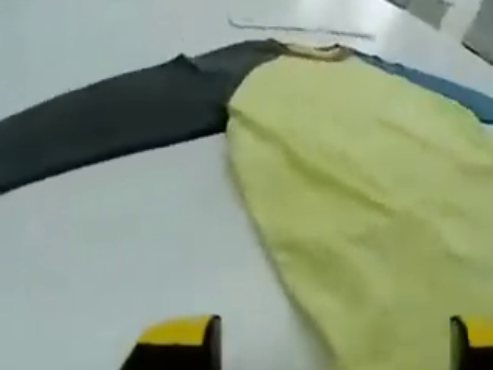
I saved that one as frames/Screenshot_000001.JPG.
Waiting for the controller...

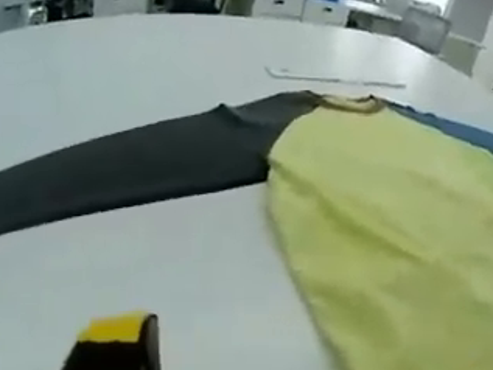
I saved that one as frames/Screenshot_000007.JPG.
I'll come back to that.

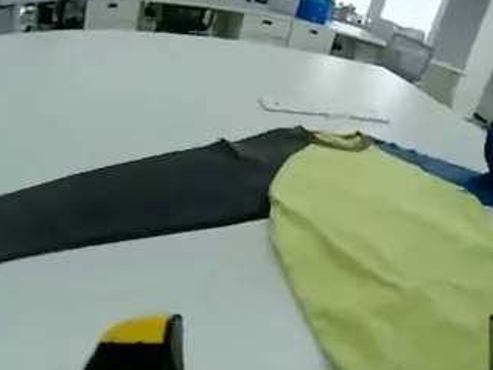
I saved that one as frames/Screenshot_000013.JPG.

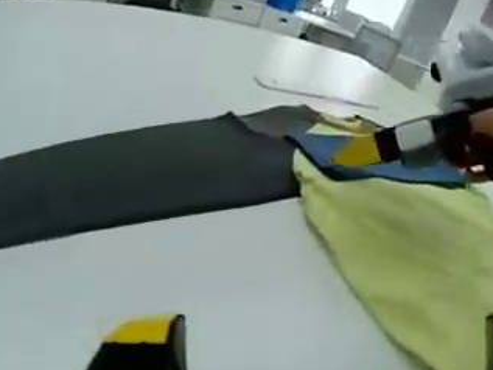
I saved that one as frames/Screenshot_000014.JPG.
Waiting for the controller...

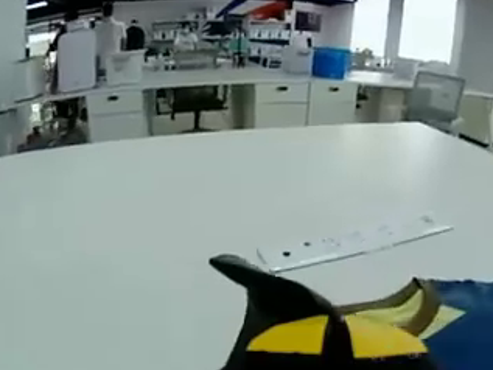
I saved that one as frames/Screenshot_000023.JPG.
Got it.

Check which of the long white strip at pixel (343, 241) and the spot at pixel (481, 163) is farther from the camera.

the spot at pixel (481, 163)

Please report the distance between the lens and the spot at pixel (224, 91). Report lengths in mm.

approx. 3255 millimeters

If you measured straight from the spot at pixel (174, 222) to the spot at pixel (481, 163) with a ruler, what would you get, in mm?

approx. 725 millimeters

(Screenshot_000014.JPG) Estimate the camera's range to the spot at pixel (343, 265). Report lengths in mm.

approx. 232 millimeters

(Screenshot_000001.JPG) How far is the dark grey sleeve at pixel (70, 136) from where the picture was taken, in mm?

approx. 255 millimeters

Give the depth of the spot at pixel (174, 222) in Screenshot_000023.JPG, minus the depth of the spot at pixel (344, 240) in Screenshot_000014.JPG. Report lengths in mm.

226 millimeters

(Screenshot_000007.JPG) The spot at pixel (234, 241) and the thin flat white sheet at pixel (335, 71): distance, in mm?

approx. 492 millimeters

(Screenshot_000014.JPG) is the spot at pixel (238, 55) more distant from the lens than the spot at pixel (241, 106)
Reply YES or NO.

YES

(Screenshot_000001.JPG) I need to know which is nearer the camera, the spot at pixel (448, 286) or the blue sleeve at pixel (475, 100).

the spot at pixel (448, 286)

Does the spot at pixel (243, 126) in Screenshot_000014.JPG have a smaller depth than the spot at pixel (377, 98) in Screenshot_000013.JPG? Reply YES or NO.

YES

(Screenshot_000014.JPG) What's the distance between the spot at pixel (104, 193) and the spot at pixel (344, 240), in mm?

approx. 192 millimeters

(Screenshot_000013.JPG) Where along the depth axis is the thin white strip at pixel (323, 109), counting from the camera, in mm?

approx. 633 millimeters

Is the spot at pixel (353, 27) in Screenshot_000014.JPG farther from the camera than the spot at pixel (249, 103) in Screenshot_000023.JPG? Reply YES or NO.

YES

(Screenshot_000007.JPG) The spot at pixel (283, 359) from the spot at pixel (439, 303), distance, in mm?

approx. 120 millimeters

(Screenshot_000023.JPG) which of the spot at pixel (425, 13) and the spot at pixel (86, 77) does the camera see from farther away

the spot at pixel (425, 13)

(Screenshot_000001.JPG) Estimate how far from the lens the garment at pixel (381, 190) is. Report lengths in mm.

approx. 243 millimeters

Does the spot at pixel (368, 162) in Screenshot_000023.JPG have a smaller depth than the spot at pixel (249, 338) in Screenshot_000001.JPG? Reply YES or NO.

NO

